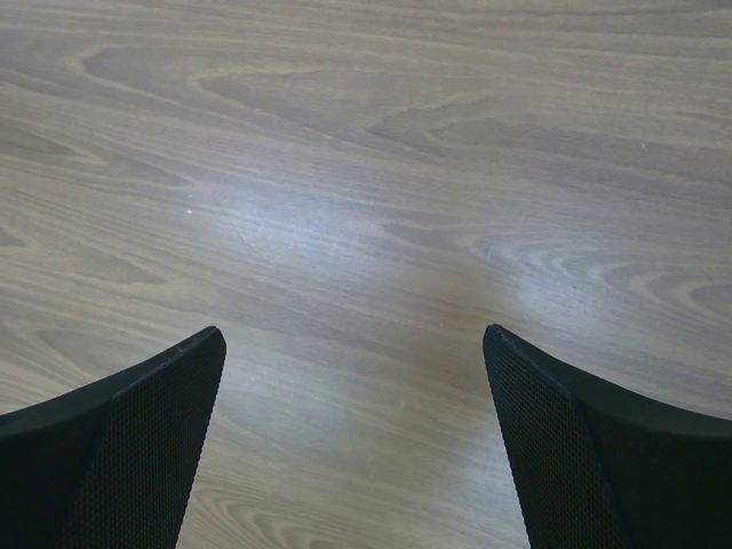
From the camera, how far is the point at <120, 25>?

33.7 centimeters.

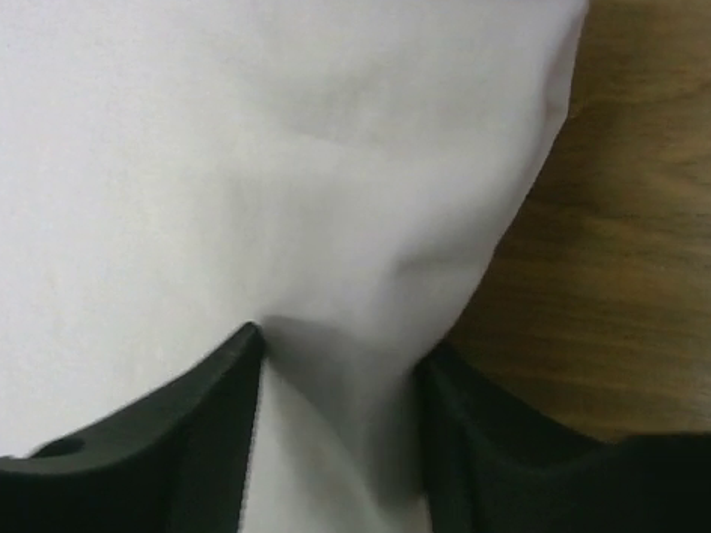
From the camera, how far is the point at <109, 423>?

8.7 centimeters.

